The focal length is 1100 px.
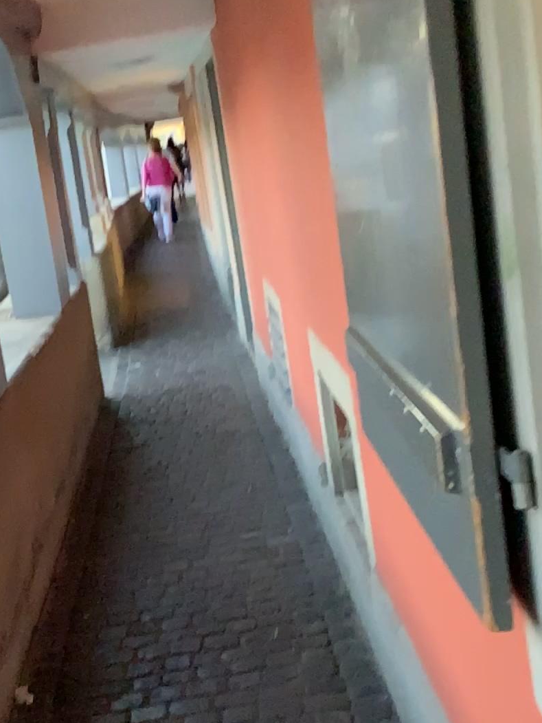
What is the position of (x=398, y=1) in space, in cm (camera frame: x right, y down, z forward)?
(14, -40, 123)

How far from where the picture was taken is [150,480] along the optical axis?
4556mm

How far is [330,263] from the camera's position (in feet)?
10.7

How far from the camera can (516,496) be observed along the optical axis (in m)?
1.23

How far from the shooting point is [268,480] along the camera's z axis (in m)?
4.37

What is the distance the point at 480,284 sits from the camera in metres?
1.19

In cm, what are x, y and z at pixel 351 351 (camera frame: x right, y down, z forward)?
(13, -2, 183)

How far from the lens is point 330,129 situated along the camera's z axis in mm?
1569

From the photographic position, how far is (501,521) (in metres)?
1.26

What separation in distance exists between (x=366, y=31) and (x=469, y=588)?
70 centimetres

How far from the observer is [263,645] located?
3.11 metres

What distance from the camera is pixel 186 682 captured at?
2952mm

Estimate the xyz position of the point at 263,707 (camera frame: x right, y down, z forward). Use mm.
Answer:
(-19, 873, 2781)
